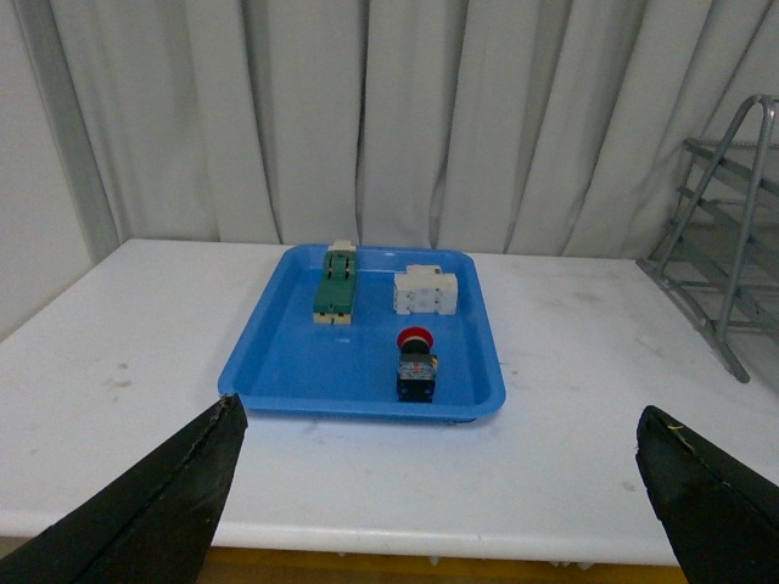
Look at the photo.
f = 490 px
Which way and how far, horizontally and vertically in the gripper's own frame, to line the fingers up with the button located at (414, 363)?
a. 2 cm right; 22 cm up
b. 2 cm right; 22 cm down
b.
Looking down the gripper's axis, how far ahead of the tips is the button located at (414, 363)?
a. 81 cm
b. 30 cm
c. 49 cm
b.
